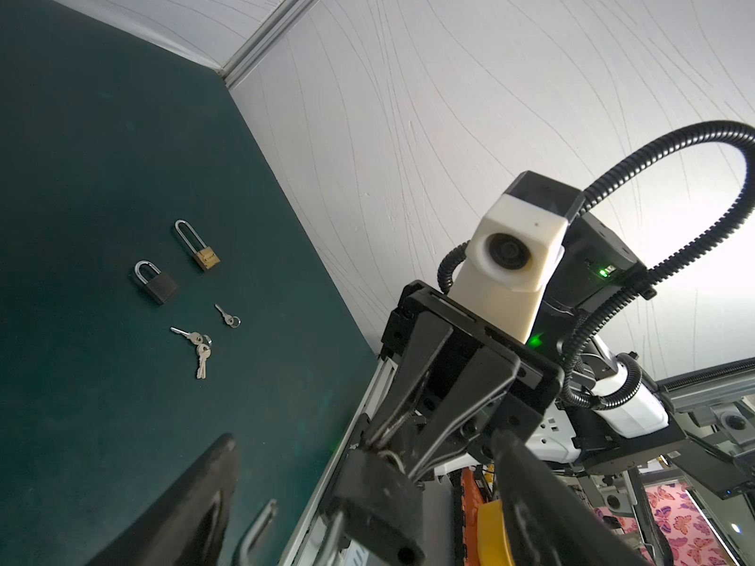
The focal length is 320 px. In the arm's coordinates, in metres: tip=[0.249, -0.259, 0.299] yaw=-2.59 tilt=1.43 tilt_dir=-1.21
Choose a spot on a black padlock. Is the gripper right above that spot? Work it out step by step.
Black padlock: pixel (160, 286)
Spot straight below the gripper: left of the image
Error right in the image ~ -0.012 m (measured in the arm's xy plane; from this camera angle, the point appears right of the landing spot)
Error up in the image ~ 0.235 m
Image right, in the arm's axes = (cos(yaw), sin(yaw)) = (cos(-2.59), sin(-2.59)) = (-0.852, -0.524)
Image up, in the arm's axes = (-sin(yaw), cos(yaw)) = (0.524, -0.852)
Move = error right * image right + error up * image up = -0.012 * (-0.852, -0.524) + 0.235 * (0.524, -0.852) = (0.133, -0.194) m
New position = tip + move = (0.249, -0.259) + (0.133, -0.194) = (0.382, -0.453) m
Distance to move = sqrt(0.133**2 + (-0.194)**2) = 0.235 m
Lined up (within 0.02 m)? 0.235 >= 0.02, so no
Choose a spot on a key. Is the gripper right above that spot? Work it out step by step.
Key: pixel (205, 350)
Spot straight below the gripper: left of the image
Error right in the image ~ 0.071 m
Error up in the image ~ 0.205 m
Image right, in the arm's axes = (cos(yaw), sin(yaw)) = (cos(-2.59), sin(-2.59)) = (-0.852, -0.524)
Image up, in the arm's axes = (-sin(yaw), cos(yaw)) = (0.524, -0.852)
Move = error right * image right + error up * image up = 0.071 * (-0.852, -0.524) + 0.205 * (0.524, -0.852) = (0.047, -0.212) m
New position = tip + move = (0.249, -0.259) + (0.047, -0.212) = (0.296, -0.471) m
Distance to move = sqrt(0.047**2 + (-0.212)**2) = 0.217 m
Lined up (within 0.02 m)? 0.217 >= 0.02, so no
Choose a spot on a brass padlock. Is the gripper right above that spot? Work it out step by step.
Brass padlock: pixel (205, 256)
Spot straight below the gripper: left of the image
Error right in the image ~ 0.014 m
Error up in the image ~ 0.312 m
Image right, in the arm's axes = (cos(yaw), sin(yaw)) = (cos(-2.59), sin(-2.59)) = (-0.852, -0.524)
Image up, in the arm's axes = (-sin(yaw), cos(yaw)) = (0.524, -0.852)
Move = error right * image right + error up * image up = 0.014 * (-0.852, -0.524) + 0.312 * (0.524, -0.852) = (0.152, -0.273) m
New position = tip + move = (0.249, -0.259) + (0.152, -0.273) = (0.401, -0.532) m
Distance to move = sqrt(0.152**2 + (-0.273)**2) = 0.312 m
Lined up (within 0.02 m)? 0.312 >= 0.02, so no
